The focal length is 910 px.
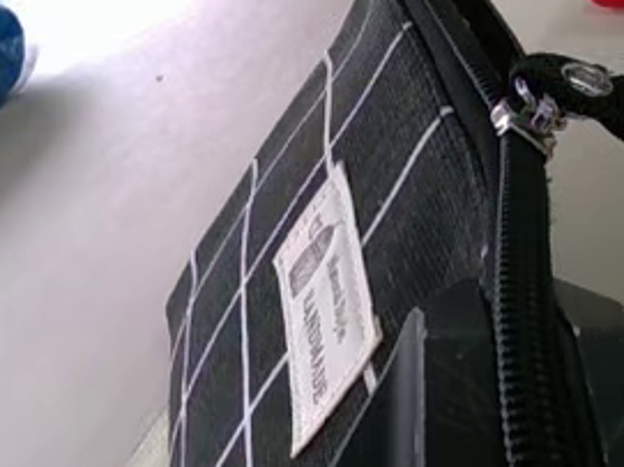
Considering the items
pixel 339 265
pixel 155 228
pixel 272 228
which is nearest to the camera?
pixel 339 265

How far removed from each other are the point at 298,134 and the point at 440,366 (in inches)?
5.05

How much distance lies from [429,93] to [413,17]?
0.023 m

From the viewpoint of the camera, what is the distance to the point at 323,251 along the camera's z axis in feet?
0.518

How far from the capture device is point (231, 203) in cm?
22.2

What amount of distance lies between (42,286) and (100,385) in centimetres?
6.9

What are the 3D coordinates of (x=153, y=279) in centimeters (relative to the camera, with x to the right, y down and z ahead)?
(-4.8, 1.5, 29.0)

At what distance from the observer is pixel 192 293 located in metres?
0.226

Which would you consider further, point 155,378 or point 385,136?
point 155,378

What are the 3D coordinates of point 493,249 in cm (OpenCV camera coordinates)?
(1.9, 0.2, 9.4)

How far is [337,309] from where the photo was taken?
5.68 inches

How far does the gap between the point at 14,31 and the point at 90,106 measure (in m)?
0.081

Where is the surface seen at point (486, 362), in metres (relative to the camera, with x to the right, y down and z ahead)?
(0.014, 0.011, 0.073)

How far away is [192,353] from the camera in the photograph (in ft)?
0.673

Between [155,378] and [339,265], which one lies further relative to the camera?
[155,378]

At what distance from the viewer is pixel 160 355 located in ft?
0.848

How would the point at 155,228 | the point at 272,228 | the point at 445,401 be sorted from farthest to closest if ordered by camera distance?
the point at 155,228
the point at 272,228
the point at 445,401

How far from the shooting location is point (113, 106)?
410 mm

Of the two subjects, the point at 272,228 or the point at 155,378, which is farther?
the point at 155,378

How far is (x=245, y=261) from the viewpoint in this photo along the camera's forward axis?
0.197m

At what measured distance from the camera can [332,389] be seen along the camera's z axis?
0.444 feet

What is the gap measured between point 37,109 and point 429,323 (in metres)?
0.400

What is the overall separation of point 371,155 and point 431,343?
8.3 centimetres
